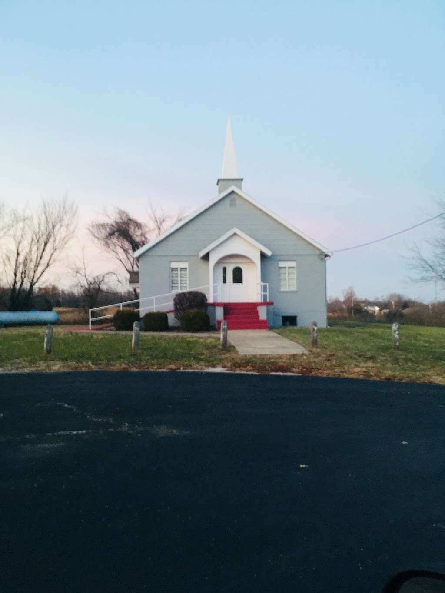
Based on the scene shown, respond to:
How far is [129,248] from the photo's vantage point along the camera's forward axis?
47844mm

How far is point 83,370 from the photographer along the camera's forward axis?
40.1 feet

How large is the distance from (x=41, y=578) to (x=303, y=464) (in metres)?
2.95

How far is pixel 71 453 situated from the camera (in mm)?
5566

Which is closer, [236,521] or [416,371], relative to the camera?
[236,521]

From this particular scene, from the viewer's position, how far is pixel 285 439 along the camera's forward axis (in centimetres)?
617

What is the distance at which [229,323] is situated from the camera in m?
22.5

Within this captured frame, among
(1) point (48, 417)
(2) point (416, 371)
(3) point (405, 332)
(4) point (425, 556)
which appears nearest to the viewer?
(4) point (425, 556)

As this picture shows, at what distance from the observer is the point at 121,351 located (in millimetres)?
14992

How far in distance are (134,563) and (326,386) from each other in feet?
24.2

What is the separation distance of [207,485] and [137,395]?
458 centimetres

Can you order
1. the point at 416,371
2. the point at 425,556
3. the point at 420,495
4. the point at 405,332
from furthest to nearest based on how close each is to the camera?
the point at 405,332
the point at 416,371
the point at 420,495
the point at 425,556

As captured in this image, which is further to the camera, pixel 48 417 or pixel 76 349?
pixel 76 349

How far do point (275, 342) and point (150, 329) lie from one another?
763 centimetres

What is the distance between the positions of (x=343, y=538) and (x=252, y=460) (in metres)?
1.80

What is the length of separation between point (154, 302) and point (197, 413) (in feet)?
56.5

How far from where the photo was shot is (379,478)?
4.86 meters

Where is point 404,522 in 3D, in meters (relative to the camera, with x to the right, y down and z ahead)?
(1.43, 1.78, 3.88)

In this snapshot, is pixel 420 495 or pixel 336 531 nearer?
pixel 336 531

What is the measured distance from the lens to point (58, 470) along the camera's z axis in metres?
5.00

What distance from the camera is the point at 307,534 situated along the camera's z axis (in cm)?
367

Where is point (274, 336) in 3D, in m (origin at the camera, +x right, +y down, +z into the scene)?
(2.02, 1.54, 19.20)

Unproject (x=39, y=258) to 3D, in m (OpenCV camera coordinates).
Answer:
(-13.76, -2.87, 37.09)
